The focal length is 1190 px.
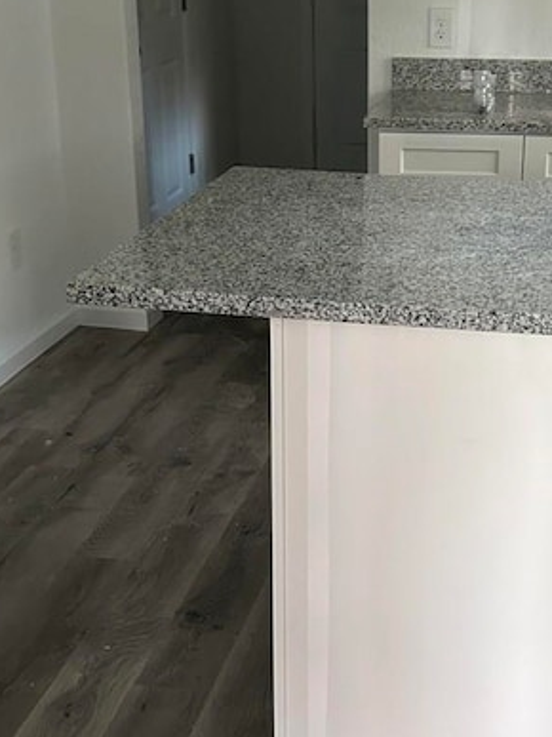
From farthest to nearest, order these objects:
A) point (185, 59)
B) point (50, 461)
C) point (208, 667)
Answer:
point (185, 59), point (50, 461), point (208, 667)

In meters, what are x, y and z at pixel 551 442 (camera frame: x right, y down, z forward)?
(0.41, 0.11, 1.74)

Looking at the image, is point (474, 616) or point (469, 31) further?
point (469, 31)

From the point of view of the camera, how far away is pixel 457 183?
8.09 ft

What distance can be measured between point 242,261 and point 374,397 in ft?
0.99

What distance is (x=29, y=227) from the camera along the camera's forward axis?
4033 mm

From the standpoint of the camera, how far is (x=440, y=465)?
1.79 meters

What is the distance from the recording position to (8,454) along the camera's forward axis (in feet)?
11.1

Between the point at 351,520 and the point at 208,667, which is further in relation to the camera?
the point at 208,667

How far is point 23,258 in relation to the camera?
13.1 ft

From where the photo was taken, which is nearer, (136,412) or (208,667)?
(208,667)

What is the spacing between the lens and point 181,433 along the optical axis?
348cm

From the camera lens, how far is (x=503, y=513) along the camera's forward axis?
1794 millimetres

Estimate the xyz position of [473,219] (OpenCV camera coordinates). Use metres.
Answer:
(0.36, -0.27, 2.14)

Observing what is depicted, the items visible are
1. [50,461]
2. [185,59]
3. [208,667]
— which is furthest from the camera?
[185,59]

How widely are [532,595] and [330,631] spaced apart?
33 centimetres

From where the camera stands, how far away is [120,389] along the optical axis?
3.83 m

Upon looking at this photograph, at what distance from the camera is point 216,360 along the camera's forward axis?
13.3ft

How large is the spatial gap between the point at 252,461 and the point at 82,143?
153 centimetres

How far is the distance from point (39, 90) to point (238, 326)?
42.5 inches

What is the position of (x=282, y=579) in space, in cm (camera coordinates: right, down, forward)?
(1, 34, 191)

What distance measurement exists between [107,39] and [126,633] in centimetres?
232

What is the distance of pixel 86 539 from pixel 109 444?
57 cm
